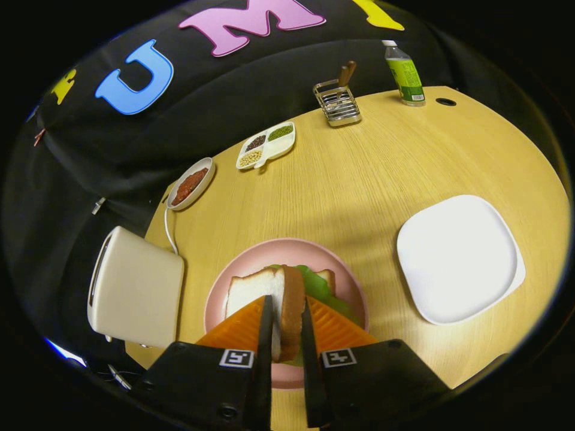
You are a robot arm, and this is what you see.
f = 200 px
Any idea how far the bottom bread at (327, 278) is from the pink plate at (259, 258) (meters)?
0.103

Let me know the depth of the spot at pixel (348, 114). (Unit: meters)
0.345

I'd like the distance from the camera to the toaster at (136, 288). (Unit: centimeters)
21.6

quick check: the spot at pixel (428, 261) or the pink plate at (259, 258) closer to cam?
spot at pixel (428, 261)

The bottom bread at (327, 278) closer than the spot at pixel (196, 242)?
yes

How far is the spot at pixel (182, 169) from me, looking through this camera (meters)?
0.717

